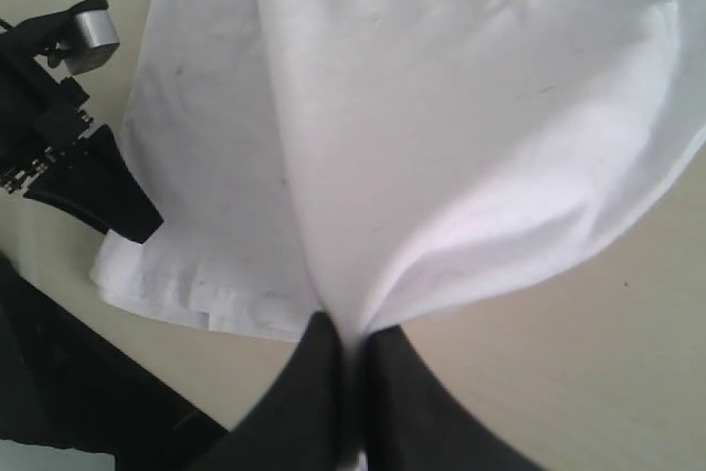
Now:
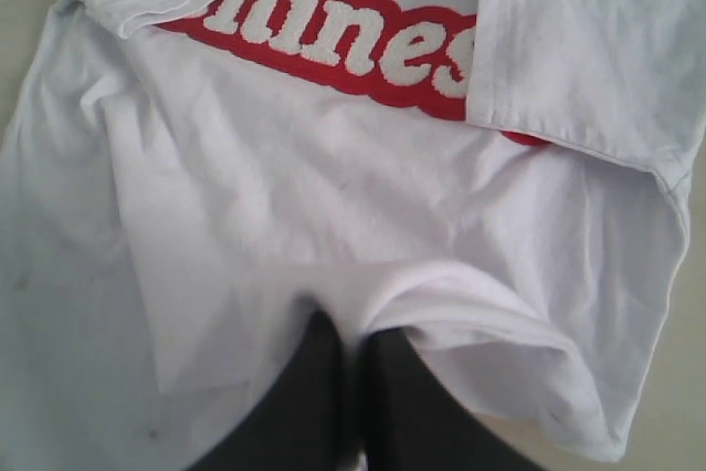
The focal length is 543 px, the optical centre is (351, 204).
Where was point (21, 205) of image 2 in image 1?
[182, 5]
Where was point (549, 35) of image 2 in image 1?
out of view
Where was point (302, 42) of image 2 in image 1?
out of view
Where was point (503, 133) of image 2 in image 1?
out of view
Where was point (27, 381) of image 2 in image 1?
[194, 142]
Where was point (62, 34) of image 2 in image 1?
out of view
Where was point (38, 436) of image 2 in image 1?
[204, 181]
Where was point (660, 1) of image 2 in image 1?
out of view
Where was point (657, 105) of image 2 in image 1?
out of view
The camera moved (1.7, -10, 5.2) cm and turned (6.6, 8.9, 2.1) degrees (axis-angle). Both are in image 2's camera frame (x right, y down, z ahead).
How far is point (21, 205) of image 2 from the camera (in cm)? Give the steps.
Same point in image 1: (182, 5)
Lens distortion: small
Corrected for the turn = (182, 5) rotated by (-6.6, -8.9, -2.1) degrees = (85, 71)
Parallax in y = 71 - 205 = -134 px
Pixels from centre = 71 - 204 = -133 px
Depth = (focal length * move down - pixels from centre * move ahead) / parallax = (543 * (-10) - (-133) * 5.2) / (-134) = (-5430 - (-691.6)) / (-134) = -4738.4 / (-134) = 35.4 cm
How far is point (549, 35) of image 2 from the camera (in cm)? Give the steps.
Same point in image 1: out of view, so can't triangulate
Estimated depth ≈ 28.4 cm
